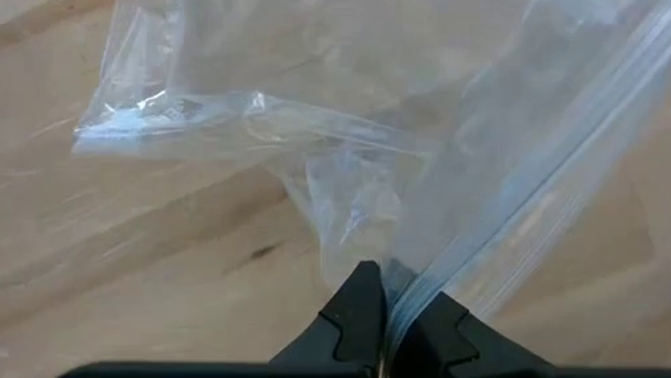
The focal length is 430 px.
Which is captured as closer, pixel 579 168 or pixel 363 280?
pixel 363 280

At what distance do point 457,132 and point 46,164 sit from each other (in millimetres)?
159

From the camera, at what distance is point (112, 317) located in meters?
0.17

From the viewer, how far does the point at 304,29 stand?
0.16 meters

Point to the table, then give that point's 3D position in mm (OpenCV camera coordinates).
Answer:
(173, 225), at (-63, 14, 165)

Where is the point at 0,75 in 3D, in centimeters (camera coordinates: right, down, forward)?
(-13.0, -4.4, 16.6)

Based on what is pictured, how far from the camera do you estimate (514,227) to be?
0.520ft

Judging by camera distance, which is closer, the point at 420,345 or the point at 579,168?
the point at 420,345

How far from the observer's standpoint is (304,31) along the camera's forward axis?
156 millimetres

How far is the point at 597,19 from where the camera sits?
150 millimetres

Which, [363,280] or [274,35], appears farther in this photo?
[274,35]

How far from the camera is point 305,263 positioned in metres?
0.16

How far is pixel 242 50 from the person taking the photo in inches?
6.24

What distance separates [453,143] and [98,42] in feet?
0.45

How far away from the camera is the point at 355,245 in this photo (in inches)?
6.35

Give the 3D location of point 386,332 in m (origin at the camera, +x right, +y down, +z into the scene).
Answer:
(0.010, 0.028, 0.083)

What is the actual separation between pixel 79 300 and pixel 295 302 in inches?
3.46

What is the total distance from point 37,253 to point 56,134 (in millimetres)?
49
